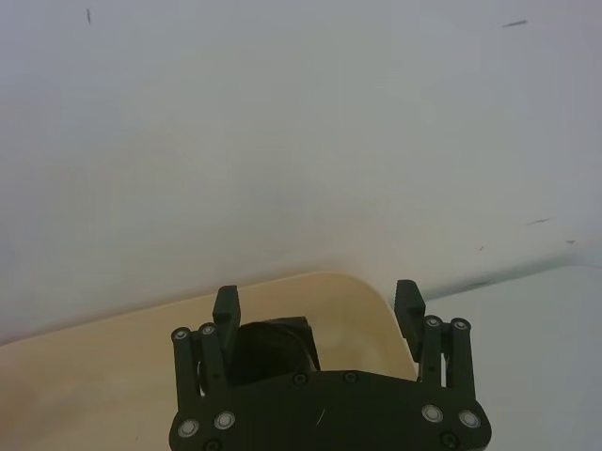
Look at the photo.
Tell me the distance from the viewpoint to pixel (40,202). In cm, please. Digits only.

23.5

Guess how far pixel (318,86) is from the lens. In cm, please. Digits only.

19.9

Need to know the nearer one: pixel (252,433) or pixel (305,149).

pixel (252,433)

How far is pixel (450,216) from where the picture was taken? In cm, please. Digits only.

28.5

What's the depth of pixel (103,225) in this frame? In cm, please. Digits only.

25.4

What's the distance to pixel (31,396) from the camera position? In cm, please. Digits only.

32.6

